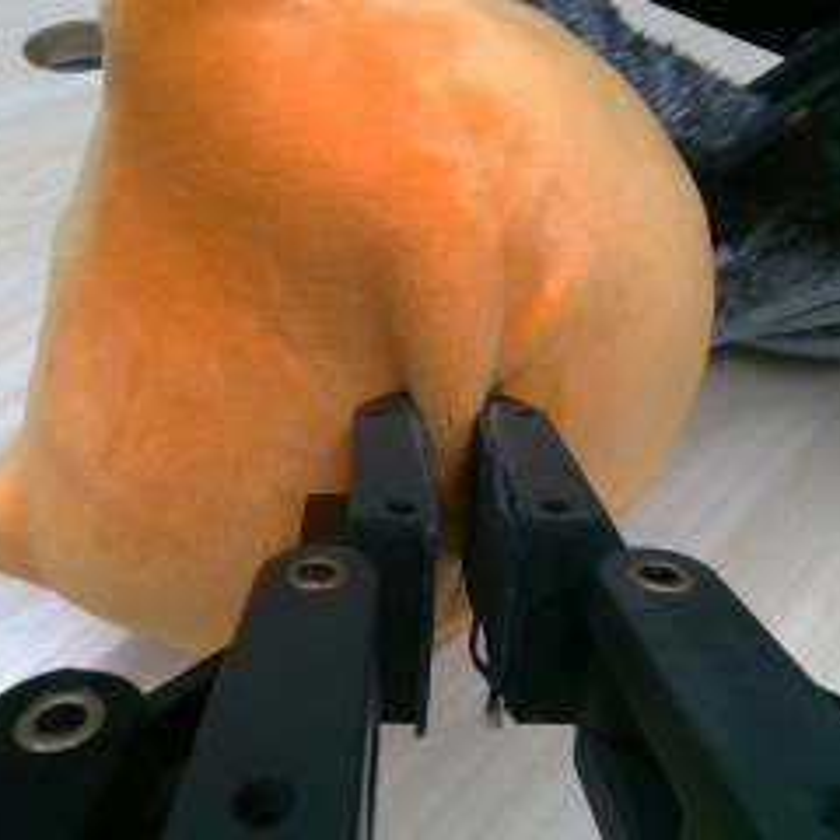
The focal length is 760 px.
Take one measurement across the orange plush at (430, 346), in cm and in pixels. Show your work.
Actual size ≈ 10.3 cm
Endpoints: (56, 249), (683, 412)
Apparent size = √((683 - 56)² + (412 - 249)²) = 648 px
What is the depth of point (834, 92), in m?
0.15
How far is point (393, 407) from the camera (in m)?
0.10
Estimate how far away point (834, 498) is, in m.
0.20
